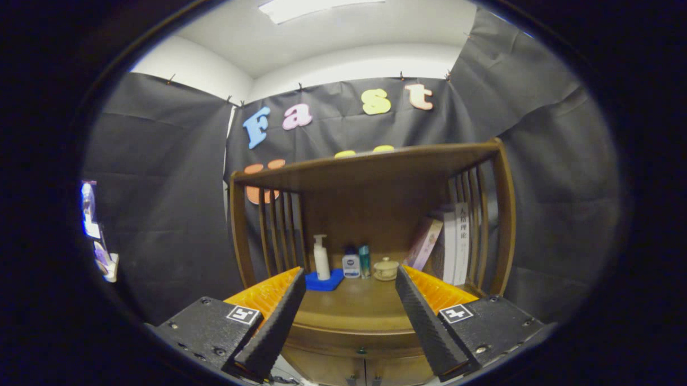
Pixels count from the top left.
Q: How far do you reckon the wooden cabinet at pixel column 374, row 205 is from the blue cloth at pixel column 325, row 284?
A: 34.5 centimetres
Q: What distance separates the blue cloth at pixel column 325, row 284 from the camera?
A: 49.3 centimetres
Q: What's the distance from my viewpoint to the surface at column 247, row 293?
A: 8.8 centimetres
Q: So how far away from us is the white pump bottle at pixel column 321, row 256 in this picture?
A: 57.4 centimetres
Q: Distance between the small white-and-blue bottle at pixel column 352, row 265 and the saucer at pixel column 391, row 278 please
A: 14.7 centimetres
